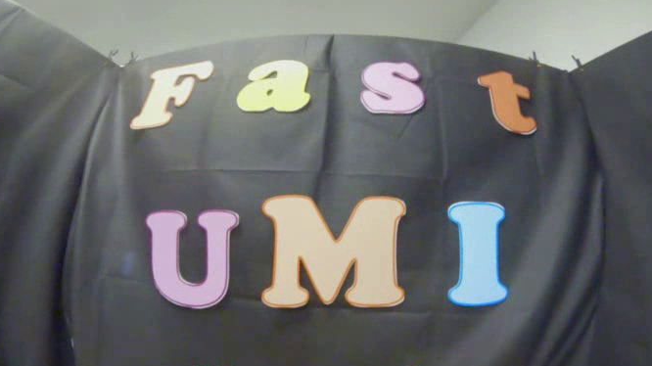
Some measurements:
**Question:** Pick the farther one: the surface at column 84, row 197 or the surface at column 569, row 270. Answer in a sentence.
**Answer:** Of the surface at column 84, row 197 and the surface at column 569, row 270, the more remote from the camera is the surface at column 84, row 197.

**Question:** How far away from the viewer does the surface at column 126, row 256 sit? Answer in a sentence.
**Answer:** The distance from the camera to the surface at column 126, row 256 is 78.0cm.

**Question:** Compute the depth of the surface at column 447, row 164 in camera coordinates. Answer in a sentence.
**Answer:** The camera is separated from the surface at column 447, row 164 by 79.9cm.

